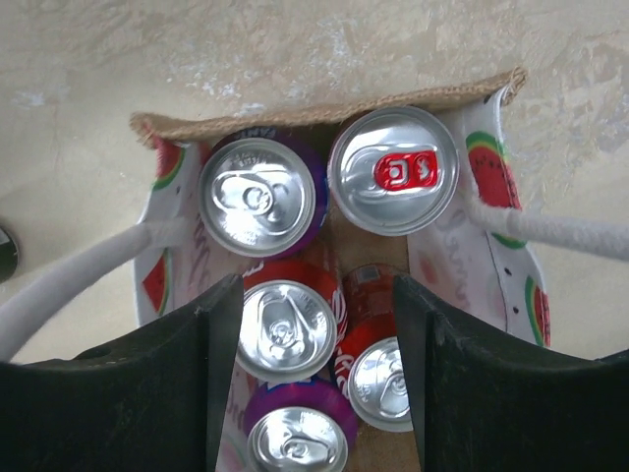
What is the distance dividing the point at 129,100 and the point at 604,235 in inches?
11.52

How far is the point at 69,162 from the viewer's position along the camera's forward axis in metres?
0.28

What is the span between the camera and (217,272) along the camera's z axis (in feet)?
0.77

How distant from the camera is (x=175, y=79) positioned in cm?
27.2

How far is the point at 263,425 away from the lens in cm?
20.2

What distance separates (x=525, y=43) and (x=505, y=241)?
0.19 metres

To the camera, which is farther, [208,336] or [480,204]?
[480,204]

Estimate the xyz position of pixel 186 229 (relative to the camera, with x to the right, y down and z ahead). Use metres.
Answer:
(-0.058, -0.005, 0.165)

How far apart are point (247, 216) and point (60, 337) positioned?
0.816 ft

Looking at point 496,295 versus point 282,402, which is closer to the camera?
point 496,295

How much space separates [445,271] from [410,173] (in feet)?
0.35

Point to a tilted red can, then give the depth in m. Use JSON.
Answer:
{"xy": [380, 380], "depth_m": 0.193}

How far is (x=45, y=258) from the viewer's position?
0.30m

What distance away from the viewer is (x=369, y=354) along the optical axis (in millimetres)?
191

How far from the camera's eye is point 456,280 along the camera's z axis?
22.2 cm

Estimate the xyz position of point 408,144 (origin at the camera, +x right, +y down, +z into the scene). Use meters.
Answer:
(0.033, -0.037, 0.146)

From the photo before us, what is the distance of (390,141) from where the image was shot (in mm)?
145

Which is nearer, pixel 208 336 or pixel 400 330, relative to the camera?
pixel 208 336
